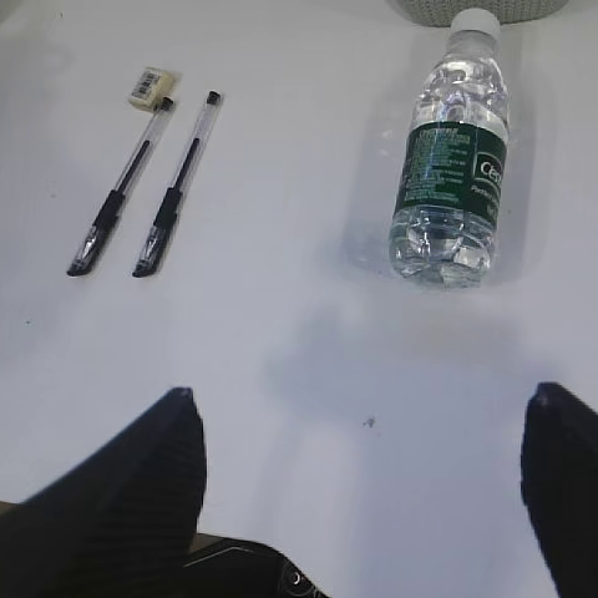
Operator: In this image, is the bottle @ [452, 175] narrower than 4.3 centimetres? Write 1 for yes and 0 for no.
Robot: 0
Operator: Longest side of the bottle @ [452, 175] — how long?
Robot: 16.3 centimetres.
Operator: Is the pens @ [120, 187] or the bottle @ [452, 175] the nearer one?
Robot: the bottle
